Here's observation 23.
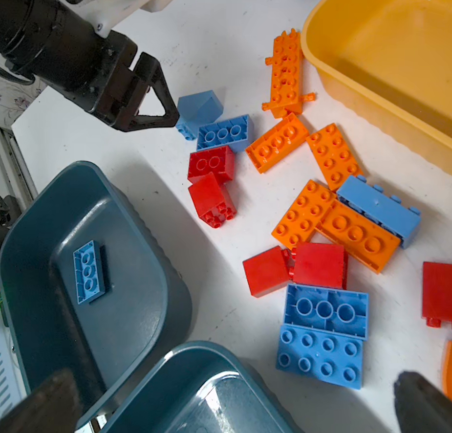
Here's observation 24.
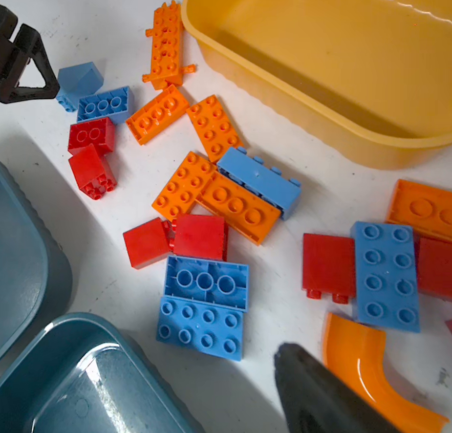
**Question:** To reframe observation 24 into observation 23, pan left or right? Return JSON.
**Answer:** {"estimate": "left"}

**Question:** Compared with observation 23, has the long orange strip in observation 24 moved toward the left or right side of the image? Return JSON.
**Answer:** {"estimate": "left"}

